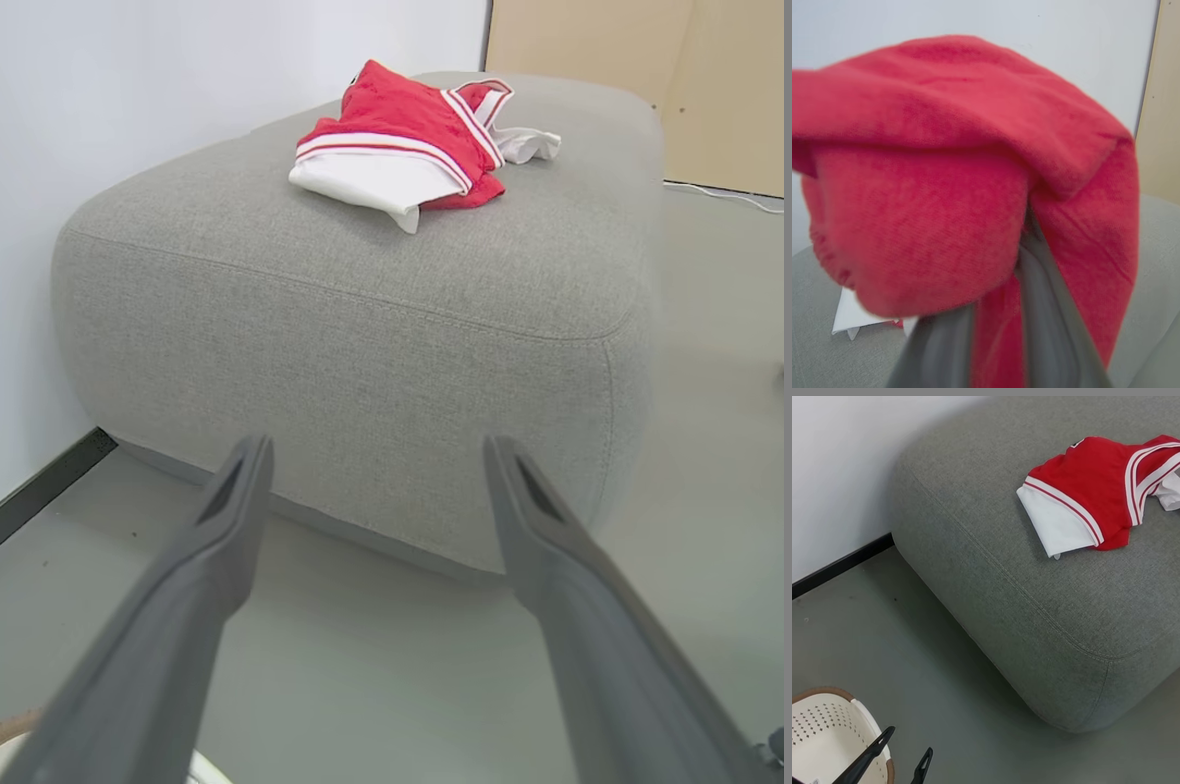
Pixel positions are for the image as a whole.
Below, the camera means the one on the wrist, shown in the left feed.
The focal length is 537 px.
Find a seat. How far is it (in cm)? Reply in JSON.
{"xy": [368, 315], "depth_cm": 37.9}
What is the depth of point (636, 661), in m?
0.060
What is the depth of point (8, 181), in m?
0.483
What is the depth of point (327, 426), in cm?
42.4
